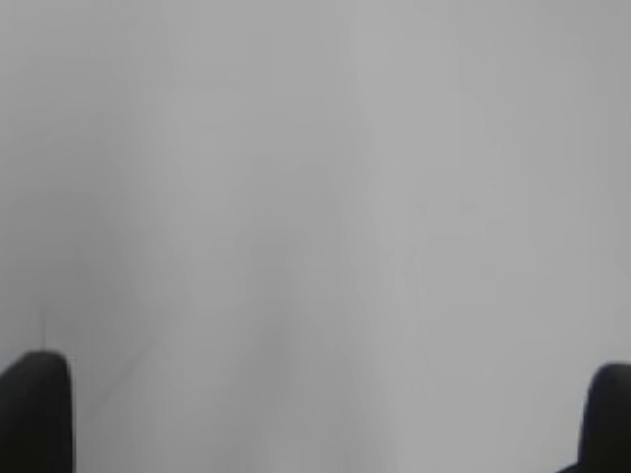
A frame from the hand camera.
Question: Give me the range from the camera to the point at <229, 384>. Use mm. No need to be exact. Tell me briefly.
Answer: Roughly 345 mm.

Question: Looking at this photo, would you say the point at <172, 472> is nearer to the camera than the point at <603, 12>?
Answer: Yes

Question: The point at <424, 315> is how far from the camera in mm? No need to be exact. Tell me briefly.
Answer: It's roughly 353 mm from the lens.

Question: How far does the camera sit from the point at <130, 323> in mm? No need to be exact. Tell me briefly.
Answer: Estimated at 351 mm.

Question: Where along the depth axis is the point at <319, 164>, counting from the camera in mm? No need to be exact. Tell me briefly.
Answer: About 371 mm.

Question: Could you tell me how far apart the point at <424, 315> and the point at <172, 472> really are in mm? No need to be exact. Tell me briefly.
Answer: Looks like 106 mm.

